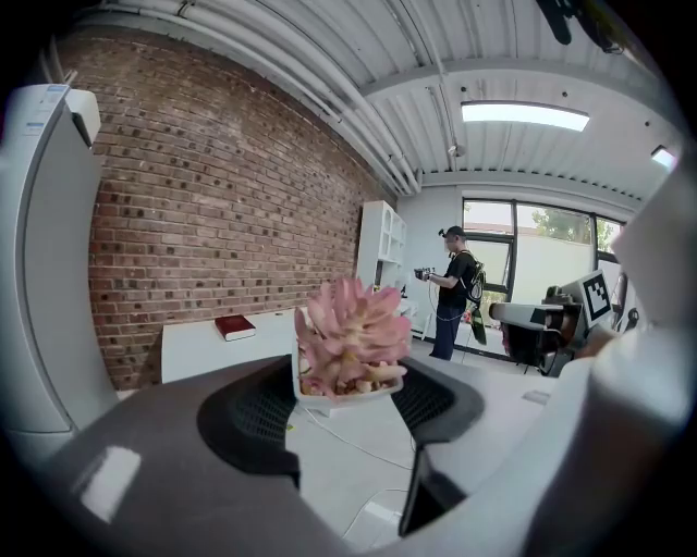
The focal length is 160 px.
Which has the larger depth value, the small white pot at (346, 347) or the spot at pixel (221, 203)? -> The spot at pixel (221, 203)
Which has the larger depth value, the spot at pixel (329, 218) or the spot at pixel (291, 297)? -> The spot at pixel (329, 218)
Which has the larger depth value, the spot at pixel (449, 168) or the spot at pixel (345, 363)? -> The spot at pixel (449, 168)
Which has the larger depth value, the spot at pixel (327, 211) or the spot at pixel (352, 368)? -> The spot at pixel (327, 211)
